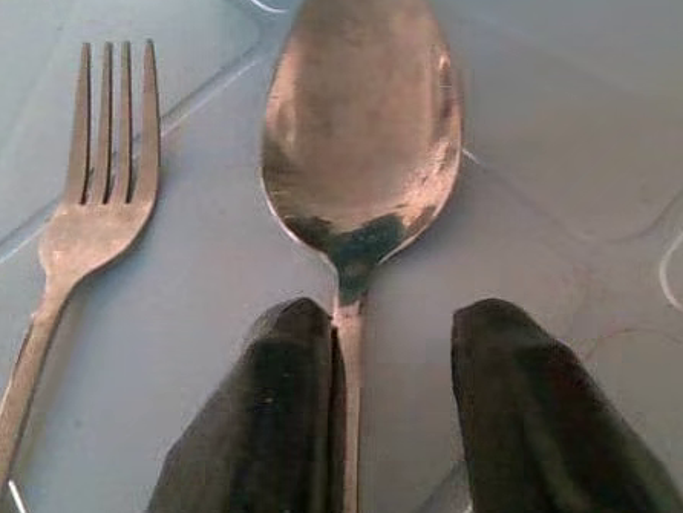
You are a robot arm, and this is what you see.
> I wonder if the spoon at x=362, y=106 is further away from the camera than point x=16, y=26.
no
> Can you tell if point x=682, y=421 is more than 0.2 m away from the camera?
no
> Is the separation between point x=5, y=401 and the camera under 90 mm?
no
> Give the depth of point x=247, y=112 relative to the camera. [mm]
145 mm
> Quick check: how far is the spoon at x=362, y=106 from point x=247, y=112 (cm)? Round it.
4 cm
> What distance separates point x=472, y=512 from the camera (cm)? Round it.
9 cm
